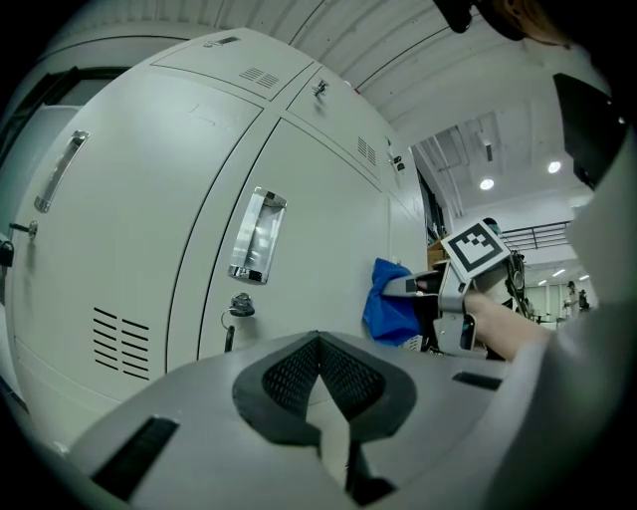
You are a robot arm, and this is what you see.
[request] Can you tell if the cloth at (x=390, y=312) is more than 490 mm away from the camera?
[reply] no
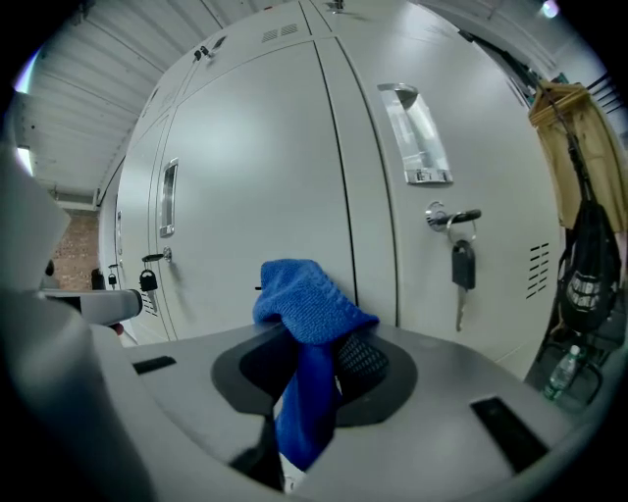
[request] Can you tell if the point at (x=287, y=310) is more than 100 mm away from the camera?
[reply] no
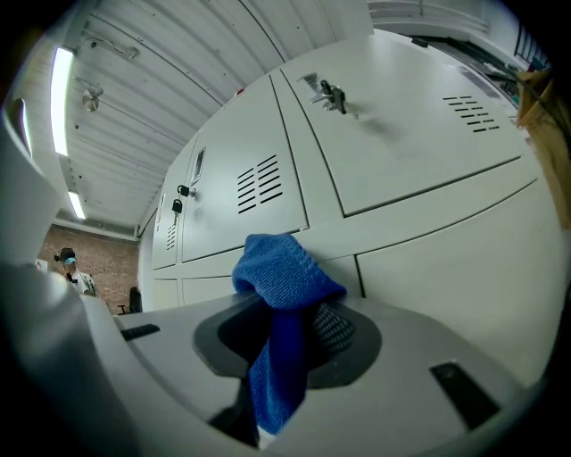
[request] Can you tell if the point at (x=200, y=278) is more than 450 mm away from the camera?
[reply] no
